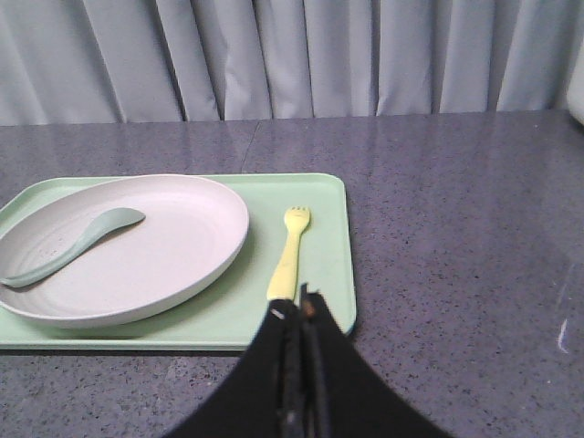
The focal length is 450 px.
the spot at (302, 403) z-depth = 8.4 cm
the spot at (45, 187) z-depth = 54.9 cm
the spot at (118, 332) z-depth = 33.9 cm
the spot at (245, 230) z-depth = 39.6 cm
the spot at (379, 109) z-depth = 72.4 cm
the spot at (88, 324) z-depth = 31.8 cm
